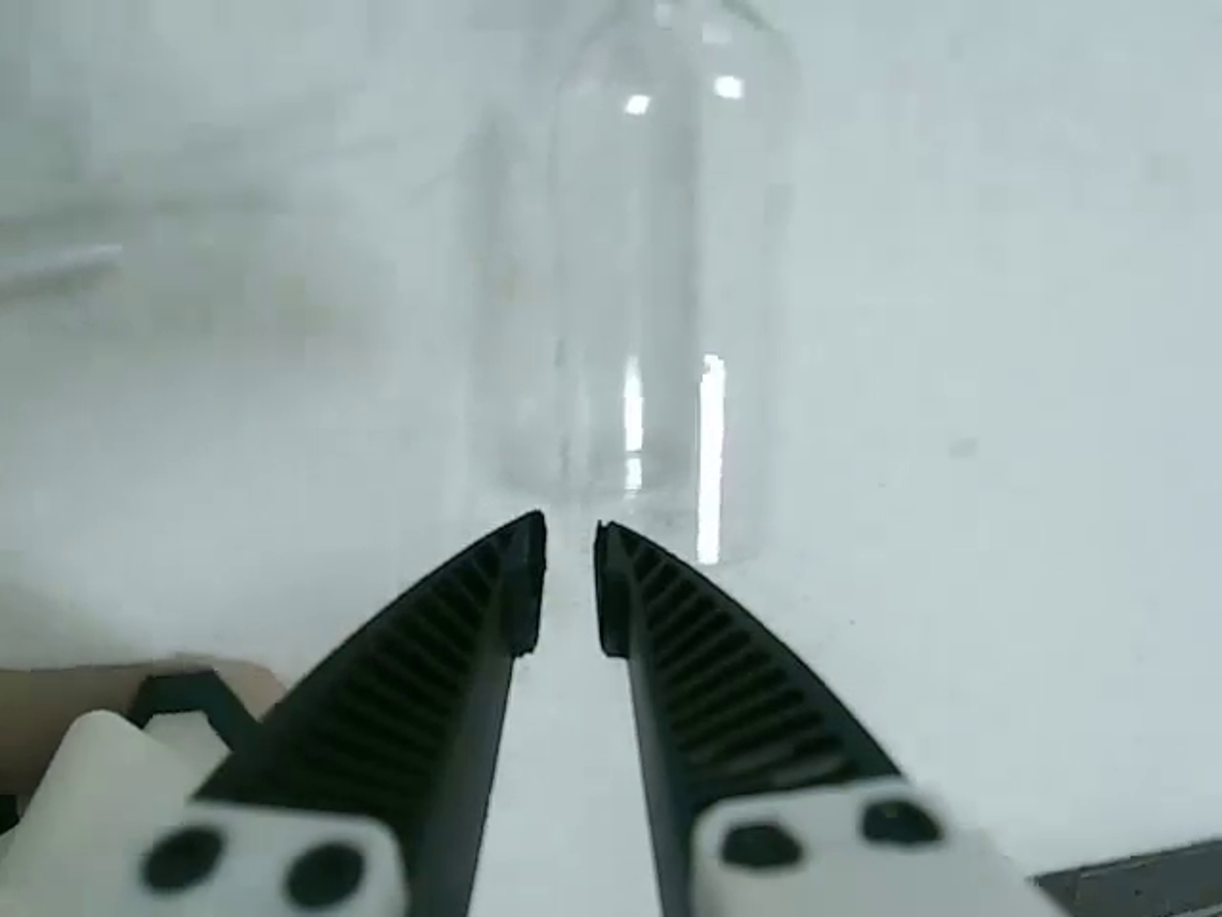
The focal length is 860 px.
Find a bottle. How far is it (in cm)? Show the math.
Pixel: (673, 142)
Endpoints: (558, 271), (775, 286)
Span in pixels = sqrt((775 - 558)**2 + (286 - 271)**2) = 218 px
True span ~ 4.9 cm
Depth = focal length * true span / span in pixels = 860 * 4.9 / 218 = 19.3 cm
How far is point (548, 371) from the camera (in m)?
0.183
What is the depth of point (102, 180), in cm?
15.3
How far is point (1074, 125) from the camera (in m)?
0.199
